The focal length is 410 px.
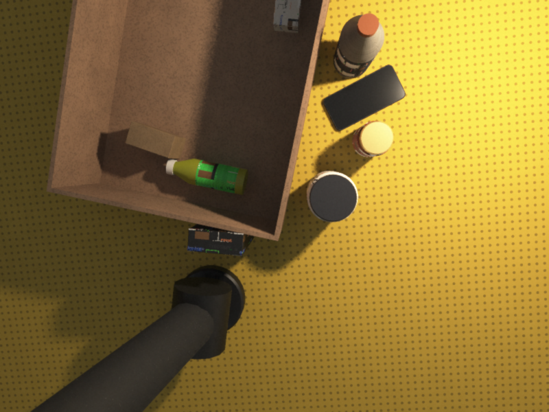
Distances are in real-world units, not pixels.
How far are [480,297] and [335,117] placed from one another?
0.467m

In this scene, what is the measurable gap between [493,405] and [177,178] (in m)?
0.807

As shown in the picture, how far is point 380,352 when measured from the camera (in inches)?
33.75

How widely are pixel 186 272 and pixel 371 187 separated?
1.389 ft

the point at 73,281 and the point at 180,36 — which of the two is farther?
the point at 73,281

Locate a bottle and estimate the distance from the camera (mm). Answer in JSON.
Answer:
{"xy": [209, 174], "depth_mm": 788}

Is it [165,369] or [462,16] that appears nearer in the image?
[165,369]

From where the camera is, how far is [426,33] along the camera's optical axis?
0.786 meters

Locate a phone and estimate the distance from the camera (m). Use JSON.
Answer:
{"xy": [364, 97], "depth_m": 0.798}

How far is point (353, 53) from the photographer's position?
0.651 m

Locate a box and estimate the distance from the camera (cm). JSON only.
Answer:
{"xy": [217, 240], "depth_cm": 68.0}

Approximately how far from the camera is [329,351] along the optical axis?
2.837ft

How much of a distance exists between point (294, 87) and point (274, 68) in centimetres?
5.4

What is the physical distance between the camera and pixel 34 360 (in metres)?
0.914

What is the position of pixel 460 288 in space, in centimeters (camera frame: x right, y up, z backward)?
(37.6, -16.6, -83.2)

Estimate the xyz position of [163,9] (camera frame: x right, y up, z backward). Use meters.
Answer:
(-0.219, 0.389, -0.812)

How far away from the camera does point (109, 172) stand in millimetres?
854

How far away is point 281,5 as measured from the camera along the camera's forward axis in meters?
0.759

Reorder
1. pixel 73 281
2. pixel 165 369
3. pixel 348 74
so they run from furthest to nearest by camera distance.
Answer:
pixel 73 281 → pixel 348 74 → pixel 165 369

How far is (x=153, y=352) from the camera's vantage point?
54.0 cm
